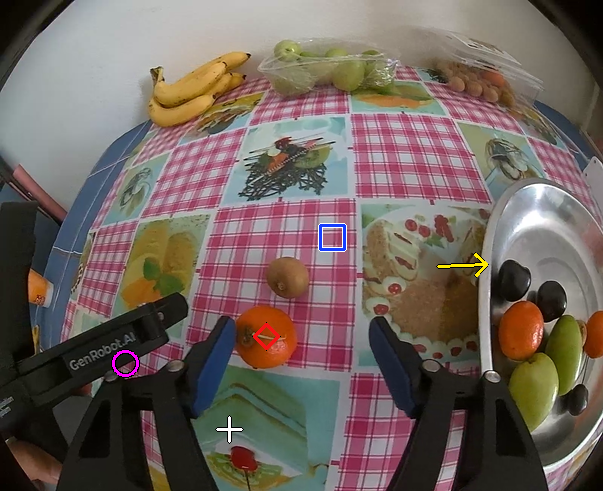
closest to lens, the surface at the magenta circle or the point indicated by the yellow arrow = the surface at the magenta circle
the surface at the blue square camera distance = 16.3 cm
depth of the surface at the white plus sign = 12.1 cm
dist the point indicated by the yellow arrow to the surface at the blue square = 10.6 cm
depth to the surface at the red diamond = 11.4 cm
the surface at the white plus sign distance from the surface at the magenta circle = 9.1 cm
